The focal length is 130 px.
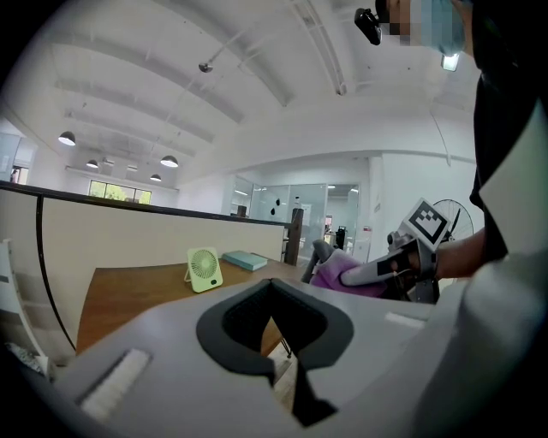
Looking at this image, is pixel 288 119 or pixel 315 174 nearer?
pixel 288 119

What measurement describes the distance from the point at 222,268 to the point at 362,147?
2.313 m

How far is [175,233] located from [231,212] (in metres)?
3.411

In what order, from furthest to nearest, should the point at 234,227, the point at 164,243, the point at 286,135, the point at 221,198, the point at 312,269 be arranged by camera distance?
1. the point at 221,198
2. the point at 286,135
3. the point at 234,227
4. the point at 164,243
5. the point at 312,269

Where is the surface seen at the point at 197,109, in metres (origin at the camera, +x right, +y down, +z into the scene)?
(-1.928, -2.801, 2.485)

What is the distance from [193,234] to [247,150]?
285.4cm

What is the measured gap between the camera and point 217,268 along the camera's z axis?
0.492 m

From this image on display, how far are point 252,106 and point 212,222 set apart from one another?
3.285m

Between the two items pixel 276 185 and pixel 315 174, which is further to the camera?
pixel 276 185

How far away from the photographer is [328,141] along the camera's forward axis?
188.6 centimetres

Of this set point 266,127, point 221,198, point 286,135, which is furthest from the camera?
point 221,198

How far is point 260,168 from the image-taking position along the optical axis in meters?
2.896

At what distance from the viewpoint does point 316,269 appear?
201 mm

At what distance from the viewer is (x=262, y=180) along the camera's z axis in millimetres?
4813

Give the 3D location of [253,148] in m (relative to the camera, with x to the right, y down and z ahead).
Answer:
(-0.443, -1.637, 2.814)

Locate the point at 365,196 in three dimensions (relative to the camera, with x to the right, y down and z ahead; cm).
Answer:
(249.9, -57.4, 300.1)

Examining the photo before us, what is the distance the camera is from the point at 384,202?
1.488 m

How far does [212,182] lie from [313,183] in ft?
10.299

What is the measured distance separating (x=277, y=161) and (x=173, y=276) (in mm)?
2496

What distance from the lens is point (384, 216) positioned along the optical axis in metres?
1.374

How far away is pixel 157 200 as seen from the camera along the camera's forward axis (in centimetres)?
412.4

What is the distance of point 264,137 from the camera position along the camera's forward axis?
2675 millimetres

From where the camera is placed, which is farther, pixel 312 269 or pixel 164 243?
pixel 164 243
